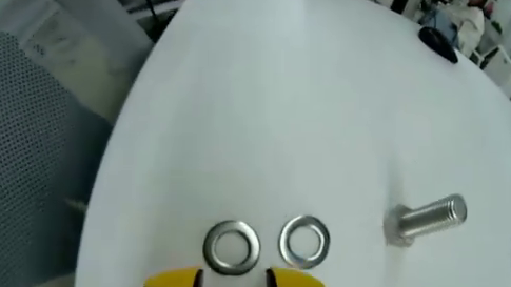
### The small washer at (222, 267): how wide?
3.5 cm

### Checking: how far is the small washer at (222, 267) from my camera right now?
13.0 cm

